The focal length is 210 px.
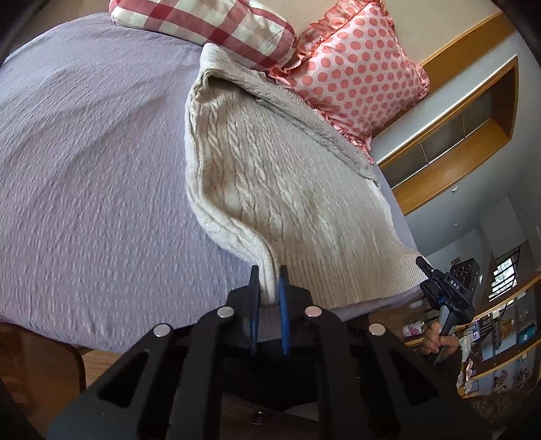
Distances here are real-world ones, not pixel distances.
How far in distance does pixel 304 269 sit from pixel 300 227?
0.126ft

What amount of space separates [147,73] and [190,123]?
0.106m

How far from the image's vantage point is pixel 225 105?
20.0 centimetres

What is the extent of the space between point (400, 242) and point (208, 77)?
18.68 inches

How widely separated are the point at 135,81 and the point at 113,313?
0.205 m

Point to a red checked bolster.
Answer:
[210, 26]

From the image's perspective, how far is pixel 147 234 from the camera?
9.9 centimetres

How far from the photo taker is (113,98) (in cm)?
11.4

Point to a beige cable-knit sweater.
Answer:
(270,189)

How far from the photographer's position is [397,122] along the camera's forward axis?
0.715 meters

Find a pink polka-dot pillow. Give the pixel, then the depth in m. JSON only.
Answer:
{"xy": [358, 70], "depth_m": 0.407}

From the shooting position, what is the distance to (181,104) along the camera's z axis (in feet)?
0.555

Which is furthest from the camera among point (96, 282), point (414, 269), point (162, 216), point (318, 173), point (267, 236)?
point (414, 269)

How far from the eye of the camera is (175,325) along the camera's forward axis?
0.086 meters

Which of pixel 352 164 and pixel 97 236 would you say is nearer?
pixel 97 236

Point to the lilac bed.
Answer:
(84, 176)

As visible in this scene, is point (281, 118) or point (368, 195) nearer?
point (281, 118)

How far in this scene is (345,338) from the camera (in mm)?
60

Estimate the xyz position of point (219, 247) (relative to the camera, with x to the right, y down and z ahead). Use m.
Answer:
(-0.032, 0.017, 0.127)

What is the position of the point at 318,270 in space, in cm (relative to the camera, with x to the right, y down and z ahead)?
(4.2, 4.2, 17.0)

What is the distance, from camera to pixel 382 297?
0.231 meters
